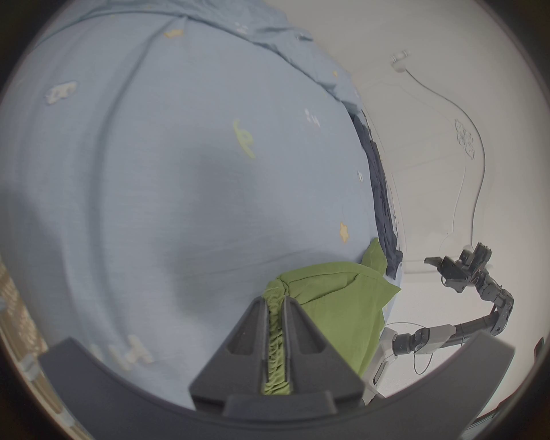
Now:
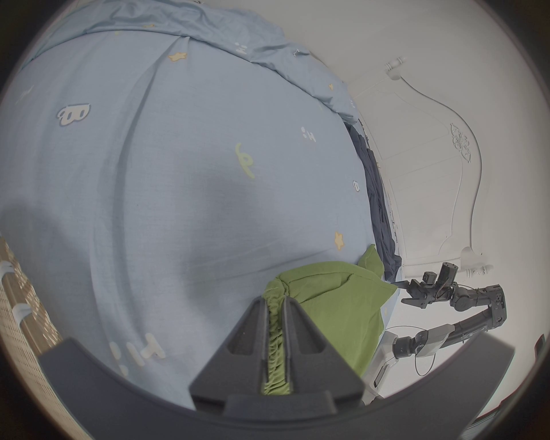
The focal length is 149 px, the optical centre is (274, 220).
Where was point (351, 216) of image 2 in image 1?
[356, 207]
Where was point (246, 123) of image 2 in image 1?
[247, 101]
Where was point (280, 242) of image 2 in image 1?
[283, 231]
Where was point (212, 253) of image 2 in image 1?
[205, 242]
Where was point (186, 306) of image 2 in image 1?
[174, 305]
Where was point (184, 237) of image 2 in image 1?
[172, 223]
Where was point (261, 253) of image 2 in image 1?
[262, 242]
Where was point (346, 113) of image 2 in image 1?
[350, 102]
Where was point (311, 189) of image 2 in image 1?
[316, 175]
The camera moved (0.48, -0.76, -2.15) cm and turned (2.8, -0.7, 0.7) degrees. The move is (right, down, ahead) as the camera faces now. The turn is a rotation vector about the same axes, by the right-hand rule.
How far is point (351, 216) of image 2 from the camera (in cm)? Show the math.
In image 1: (356, 207)
Lens distortion: too large to triangulate
Estimated depth: about 34.8 cm
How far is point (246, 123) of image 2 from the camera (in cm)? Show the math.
In image 1: (247, 101)
Lens distortion: too large to triangulate
Estimated depth: about 19.9 cm
